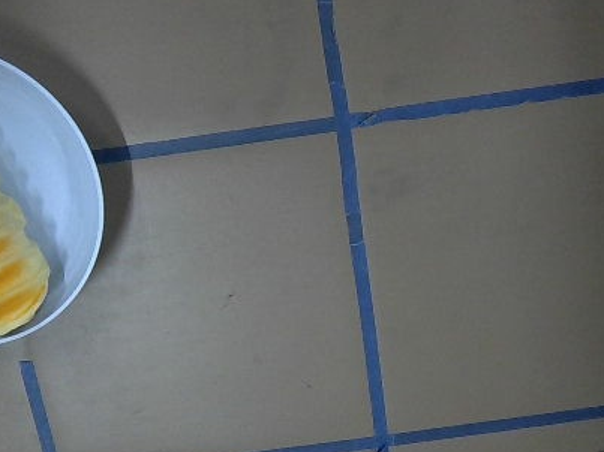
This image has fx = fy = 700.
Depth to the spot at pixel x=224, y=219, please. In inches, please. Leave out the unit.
18.9
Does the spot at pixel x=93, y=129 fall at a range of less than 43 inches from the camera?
Yes.
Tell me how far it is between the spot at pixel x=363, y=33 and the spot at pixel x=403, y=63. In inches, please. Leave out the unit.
1.3
